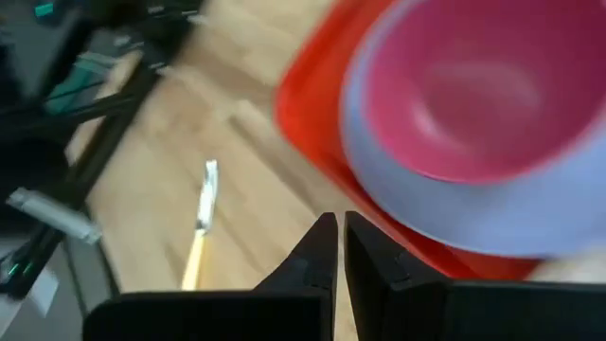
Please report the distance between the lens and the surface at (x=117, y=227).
52.9 cm

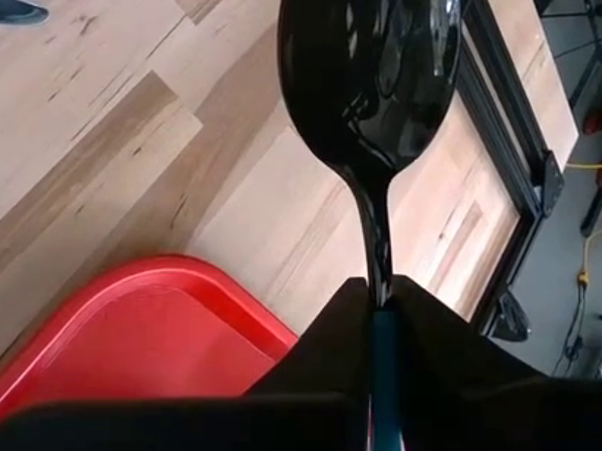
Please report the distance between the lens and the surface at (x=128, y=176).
27.2 cm

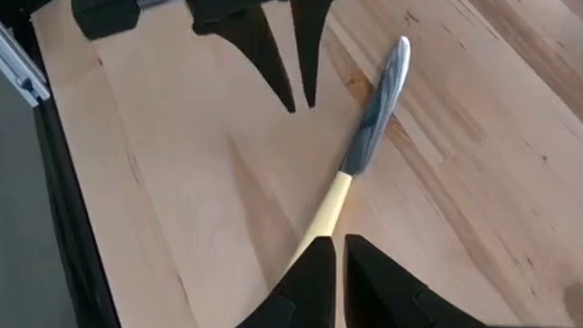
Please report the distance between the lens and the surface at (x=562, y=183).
23.5 cm

